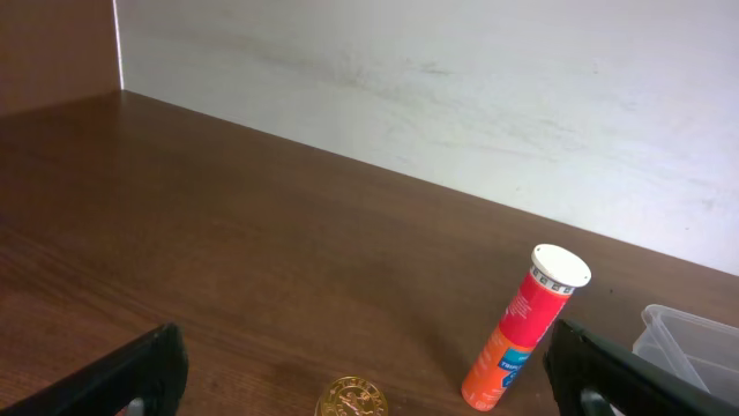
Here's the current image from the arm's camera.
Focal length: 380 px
- In a top-to-bottom list of what's in the photo, would the white cap located at [560, 265] be placed ahead of the gold lid located at [352, 398]?
- Yes
- If a scanner read the photo column by column starting from the left, which would it reach first: the white cap located at [560, 265] or the gold lid located at [352, 398]?
- The gold lid
- If you scanned the image starting at its right edge, which would you reach last, the gold lid located at [352, 398] or the white cap located at [560, 265]?
- The gold lid
- Which side, left or right, should the arm veer to avoid clipping the container located at [704, 342]?
- Left
- Gust hitting the container located at [704, 342] on its centre-facing side: would it move right or left in the photo?
- Right
